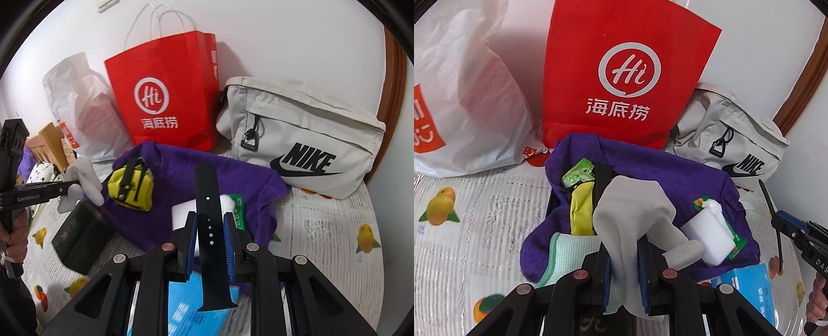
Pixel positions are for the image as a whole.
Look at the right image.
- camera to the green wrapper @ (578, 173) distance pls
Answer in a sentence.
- The green wrapper @ (578, 173) appears at a camera distance of 24.5 centimetres.
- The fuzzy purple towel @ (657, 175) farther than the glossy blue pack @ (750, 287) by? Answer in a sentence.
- The depth offset of the fuzzy purple towel @ (657, 175) relative to the glossy blue pack @ (750, 287) is 16.7 centimetres.
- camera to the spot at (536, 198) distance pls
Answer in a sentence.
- From where the picture was taken, the spot at (536, 198) is about 23.8 centimetres away.
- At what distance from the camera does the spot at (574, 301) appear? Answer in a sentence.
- From the viewpoint of this photo, the spot at (574, 301) is 5.5 centimetres away.
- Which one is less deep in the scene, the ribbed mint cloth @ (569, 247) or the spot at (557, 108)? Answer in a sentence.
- Checking the ribbed mint cloth @ (569, 247) against the spot at (557, 108), the one with less depth is the ribbed mint cloth @ (569, 247).
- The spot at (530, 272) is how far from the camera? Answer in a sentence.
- Looking through the camera, the spot at (530, 272) is about 14.3 centimetres away.
